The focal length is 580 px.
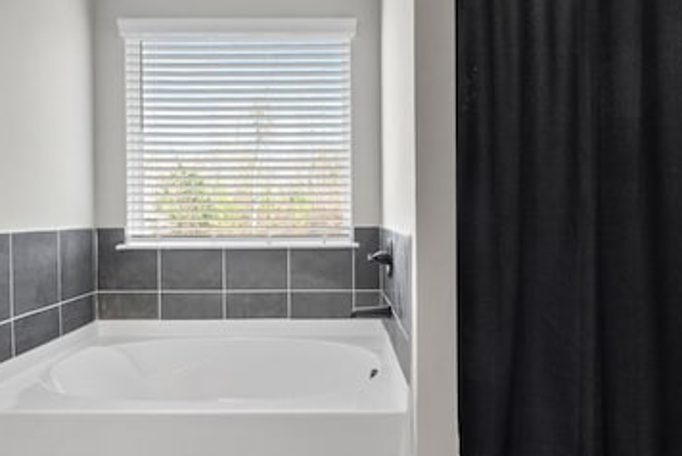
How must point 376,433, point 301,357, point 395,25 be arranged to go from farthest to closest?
point 301,357
point 395,25
point 376,433

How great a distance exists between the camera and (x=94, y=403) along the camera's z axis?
1.91 m

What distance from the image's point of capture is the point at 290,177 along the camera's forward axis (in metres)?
3.03

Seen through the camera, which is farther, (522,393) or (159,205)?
(159,205)

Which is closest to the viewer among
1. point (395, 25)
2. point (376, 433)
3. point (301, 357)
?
point (376, 433)

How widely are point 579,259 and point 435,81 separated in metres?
0.74

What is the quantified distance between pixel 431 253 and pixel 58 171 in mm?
1781

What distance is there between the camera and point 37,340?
2381 mm

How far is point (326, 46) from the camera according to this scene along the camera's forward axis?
3.01 metres

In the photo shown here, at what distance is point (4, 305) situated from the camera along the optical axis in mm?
2142

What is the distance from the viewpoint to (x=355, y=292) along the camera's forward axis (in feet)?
9.86

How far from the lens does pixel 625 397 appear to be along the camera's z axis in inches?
75.4

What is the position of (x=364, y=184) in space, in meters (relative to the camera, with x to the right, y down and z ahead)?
(0.12, -0.23, 3.03)

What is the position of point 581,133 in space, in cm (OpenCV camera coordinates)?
(76, -30, 185)

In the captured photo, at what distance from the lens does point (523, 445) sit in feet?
6.26

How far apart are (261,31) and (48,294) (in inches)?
63.0

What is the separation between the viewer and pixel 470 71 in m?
1.85

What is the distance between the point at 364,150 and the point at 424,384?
156 cm

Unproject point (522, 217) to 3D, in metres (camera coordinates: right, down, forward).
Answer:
(0.58, -0.04, 1.89)

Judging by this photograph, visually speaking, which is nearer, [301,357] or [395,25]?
[395,25]

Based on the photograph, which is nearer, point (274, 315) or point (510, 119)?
point (510, 119)

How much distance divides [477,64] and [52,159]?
183cm

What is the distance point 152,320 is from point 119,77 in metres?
1.26
